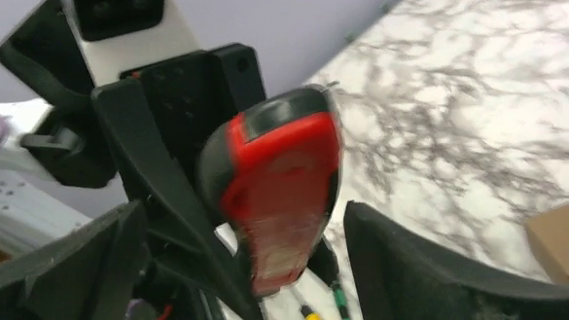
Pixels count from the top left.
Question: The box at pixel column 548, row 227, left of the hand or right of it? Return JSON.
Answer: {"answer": "right"}

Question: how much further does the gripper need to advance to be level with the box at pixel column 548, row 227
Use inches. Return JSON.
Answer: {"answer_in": 3.4}

